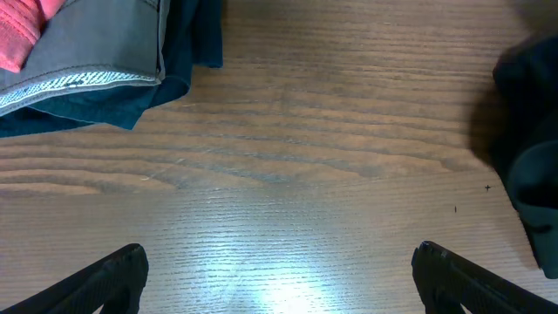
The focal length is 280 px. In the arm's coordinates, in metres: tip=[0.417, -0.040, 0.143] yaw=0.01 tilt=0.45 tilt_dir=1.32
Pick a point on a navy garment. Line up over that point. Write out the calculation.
Navy garment: at (115, 105)
Going straight down, the gripper lands at: (257, 191)
Gap right in the image ≈ -0.093 m
Gap up in the image ≈ 0.063 m
Image right, in the arm's axes = (cos(yaw), sin(yaw)) = (cos(0.01), sin(0.01)) = (1.000, 0.010)
Image up, in the arm's axes = (-sin(yaw), cos(yaw)) = (-0.010, 1.000)
Move = gap right × image right + gap up × image up = -0.093 × (1.000, 0.010) + 0.063 × (-0.010, 1.000) = (-0.094, 0.062) m
Target = tip + move = (0.417, -0.040) + (-0.094, 0.062) = (0.323, 0.022) m
Length of the move = √((-0.094)² + 0.062²) = 0.113 m
Lined up before moving (within 0.02 m)? 0.113 ≥ 0.02, so no
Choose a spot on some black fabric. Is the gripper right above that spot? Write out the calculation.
Black fabric: at (535, 155)
Going straight down, the gripper lands at: (257, 191)
Gap right in the image ≈ 0.199 m
Gap up in the image ≈ 0.034 m
Image right, in the arm's axes = (cos(yaw), sin(yaw)) = (cos(0.01), sin(0.01)) = (1.000, 0.010)
Image up, in the arm's axes = (-sin(yaw), cos(yaw)) = (-0.010, 1.000)
Move = gap right × image right + gap up × image up = 0.199 × (1.000, 0.010) + 0.034 × (-0.010, 1.000) = (0.199, 0.036) m
Target = tip + move = (0.417, -0.040) + (0.199, 0.036) = (0.616, -0.004) m
Length of the move = √(0.199² + 0.036²) = 0.202 m
Lined up (within 0.02 m)? 0.202 ≥ 0.02, so no
